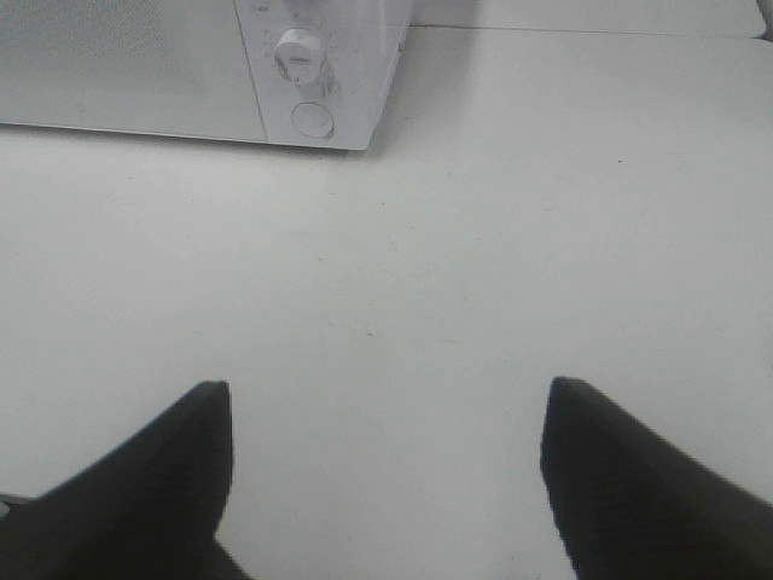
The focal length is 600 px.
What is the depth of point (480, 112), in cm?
58.8
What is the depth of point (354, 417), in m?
0.384
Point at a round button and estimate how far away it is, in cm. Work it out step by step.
Pixel: (312, 119)
Edge pixels: (292, 120), (333, 120)
Size in pixels = 333 - 292 = 41 px
Real size: about 3.6 cm
Depth = focal length * real size / size in pixels = 600 * 3.6 / 41 = 52.7 cm
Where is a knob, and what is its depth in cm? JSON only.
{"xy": [300, 54], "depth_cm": 45.1}
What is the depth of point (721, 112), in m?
0.569
